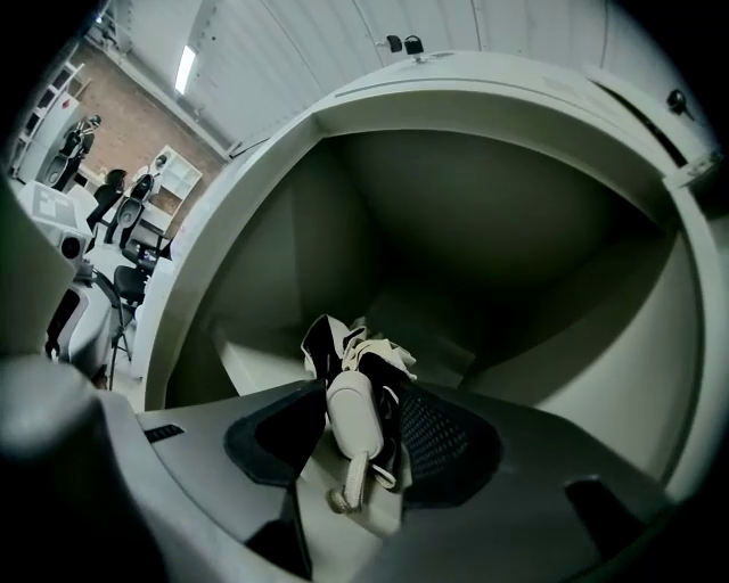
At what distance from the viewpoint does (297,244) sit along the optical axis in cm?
20.5

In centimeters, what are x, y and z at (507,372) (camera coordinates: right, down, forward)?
(18.4, 10.8, 17.1)

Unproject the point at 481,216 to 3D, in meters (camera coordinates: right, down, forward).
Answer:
(0.115, -0.071, 0.142)

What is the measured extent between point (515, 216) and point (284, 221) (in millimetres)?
228

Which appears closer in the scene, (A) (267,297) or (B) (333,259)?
(A) (267,297)

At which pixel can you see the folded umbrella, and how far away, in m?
(347, 420), 0.082 m

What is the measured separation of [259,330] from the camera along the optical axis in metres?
0.20

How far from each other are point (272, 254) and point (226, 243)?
0.232ft

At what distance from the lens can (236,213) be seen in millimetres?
109

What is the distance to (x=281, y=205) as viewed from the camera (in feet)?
0.54

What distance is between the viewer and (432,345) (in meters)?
0.37

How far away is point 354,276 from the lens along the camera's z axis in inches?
12.96

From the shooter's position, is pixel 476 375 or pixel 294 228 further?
pixel 476 375

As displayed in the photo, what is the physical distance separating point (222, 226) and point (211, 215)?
0.01 metres

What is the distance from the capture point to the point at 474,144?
8.1cm

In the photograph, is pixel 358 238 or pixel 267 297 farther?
pixel 358 238

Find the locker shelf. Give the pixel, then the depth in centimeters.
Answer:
(256, 359), 13.9 centimeters

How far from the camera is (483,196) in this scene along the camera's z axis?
119mm
